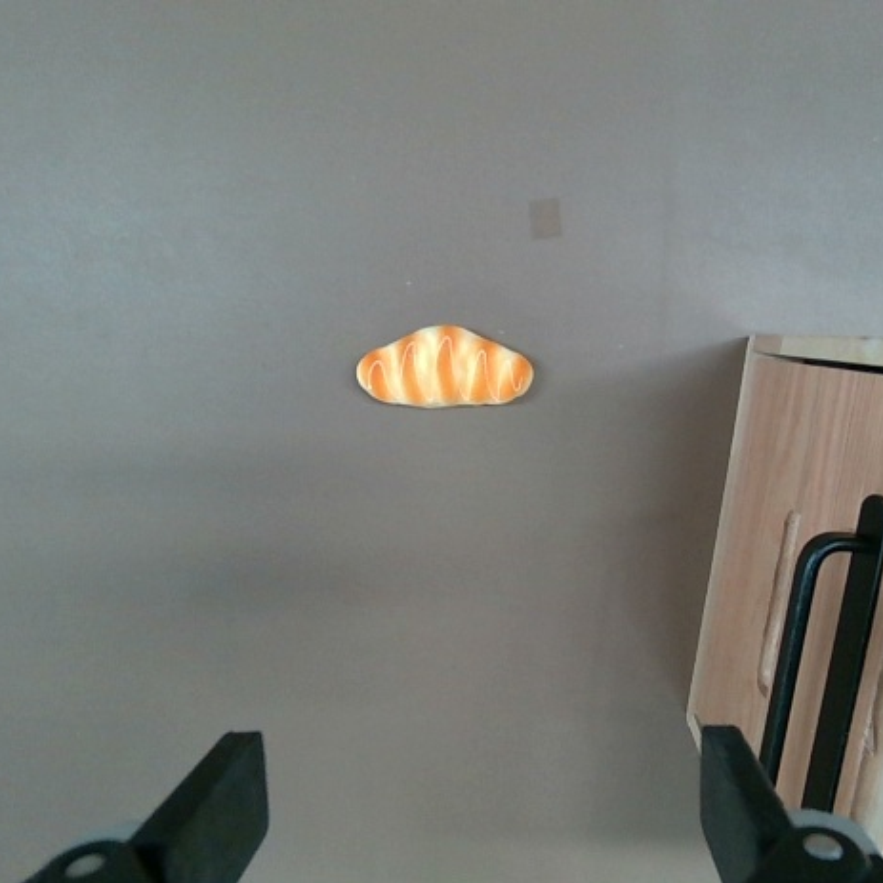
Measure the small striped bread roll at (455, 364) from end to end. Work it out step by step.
True size: about 13.1 cm
Edges: (357, 370), (526, 361)
Apparent size = sqrt((526 - 357)^2 + (370 - 361)^2) = 169 px
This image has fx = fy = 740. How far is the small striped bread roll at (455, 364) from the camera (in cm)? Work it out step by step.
Distance = focal length * true size / apparent size = 740 * 13.1 / 169 = 57.4 cm
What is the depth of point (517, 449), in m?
0.61
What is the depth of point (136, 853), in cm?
10.7
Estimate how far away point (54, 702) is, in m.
0.65
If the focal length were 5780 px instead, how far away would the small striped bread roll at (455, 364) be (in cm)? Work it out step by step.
Distance = focal length * true size / apparent size = 5780 * 13.1 / 169 = 448.0 cm
